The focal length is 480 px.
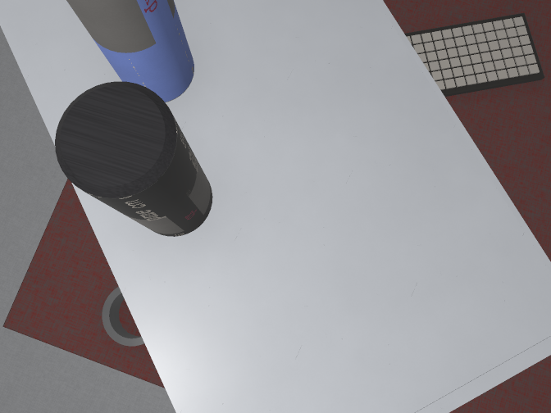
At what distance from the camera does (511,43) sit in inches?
34.27

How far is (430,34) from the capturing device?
2.865 ft

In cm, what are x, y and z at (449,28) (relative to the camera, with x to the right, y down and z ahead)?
(31.7, -32.5, 87.9)

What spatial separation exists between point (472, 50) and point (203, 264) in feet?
2.455

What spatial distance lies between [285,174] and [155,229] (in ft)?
0.329

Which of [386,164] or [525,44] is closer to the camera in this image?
[386,164]

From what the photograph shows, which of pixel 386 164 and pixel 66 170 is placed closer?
pixel 66 170

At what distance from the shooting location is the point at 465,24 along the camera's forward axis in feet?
2.890

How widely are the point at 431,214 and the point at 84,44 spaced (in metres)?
0.282

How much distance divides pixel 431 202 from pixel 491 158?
586 millimetres

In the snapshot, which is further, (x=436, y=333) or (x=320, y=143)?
(x=320, y=143)

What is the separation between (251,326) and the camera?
1.038 ft

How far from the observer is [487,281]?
1.061ft

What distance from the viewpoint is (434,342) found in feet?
1.035

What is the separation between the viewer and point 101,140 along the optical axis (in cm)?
20.1

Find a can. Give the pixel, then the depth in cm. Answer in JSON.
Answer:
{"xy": [134, 157], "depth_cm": 19.9}

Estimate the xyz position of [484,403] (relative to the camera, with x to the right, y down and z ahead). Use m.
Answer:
(0.332, 0.314, 0.768)

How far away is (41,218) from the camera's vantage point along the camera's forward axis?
1664mm
